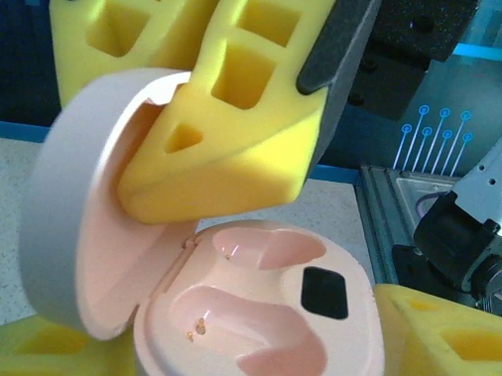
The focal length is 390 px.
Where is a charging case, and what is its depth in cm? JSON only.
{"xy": [243, 311], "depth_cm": 6.3}
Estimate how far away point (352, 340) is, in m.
0.057
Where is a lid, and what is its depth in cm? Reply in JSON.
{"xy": [91, 261], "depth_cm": 4.9}
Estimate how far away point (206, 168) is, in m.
0.061
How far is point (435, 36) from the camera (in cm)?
10.4
